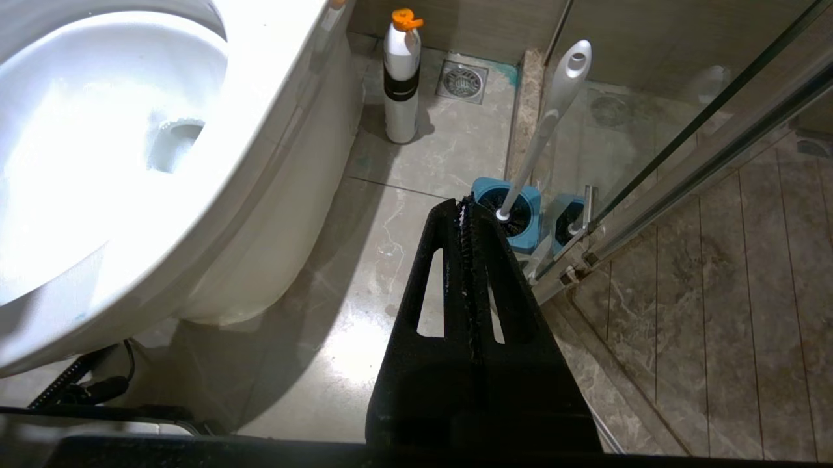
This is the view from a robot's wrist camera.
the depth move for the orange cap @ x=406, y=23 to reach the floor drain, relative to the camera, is farther
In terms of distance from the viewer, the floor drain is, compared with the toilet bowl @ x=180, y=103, farther.
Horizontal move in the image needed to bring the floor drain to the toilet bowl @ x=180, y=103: left.
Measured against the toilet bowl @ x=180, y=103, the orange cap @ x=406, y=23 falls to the right in the image.
